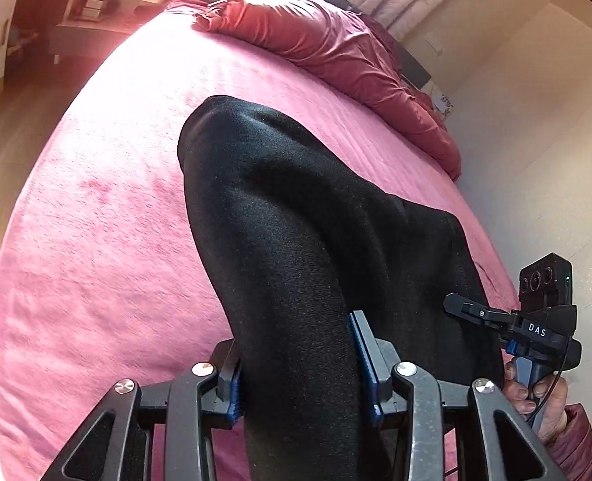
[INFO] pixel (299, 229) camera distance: 4.4in.
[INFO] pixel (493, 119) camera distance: 64.5in.
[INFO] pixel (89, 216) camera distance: 7.1in.
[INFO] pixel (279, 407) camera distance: 2.9in.
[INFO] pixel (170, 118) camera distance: 11.6in.
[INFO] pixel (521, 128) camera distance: 56.5in.
